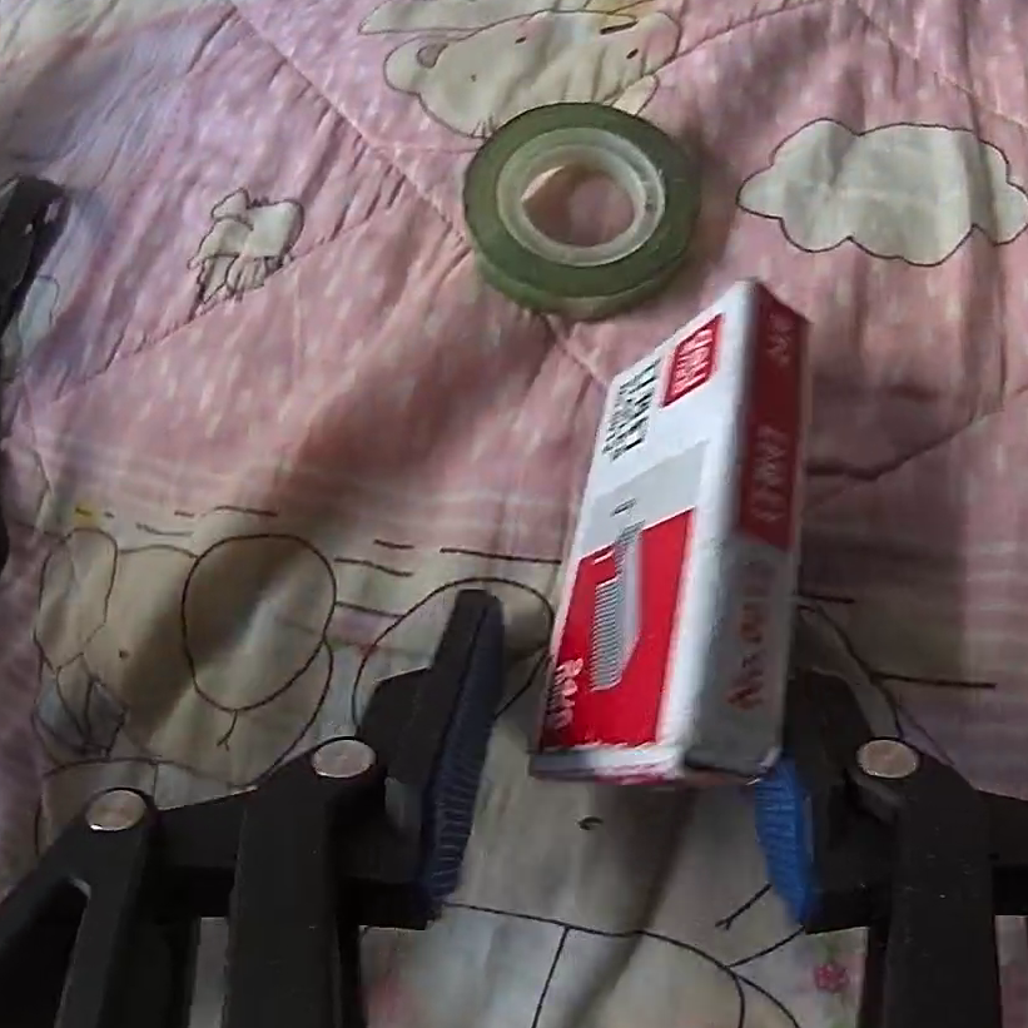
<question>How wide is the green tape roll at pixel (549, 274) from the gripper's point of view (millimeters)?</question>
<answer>48 millimeters</answer>
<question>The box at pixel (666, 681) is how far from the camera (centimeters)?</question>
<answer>8.3 centimeters</answer>
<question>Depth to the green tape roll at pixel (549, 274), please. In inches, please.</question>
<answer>5.9 inches</answer>
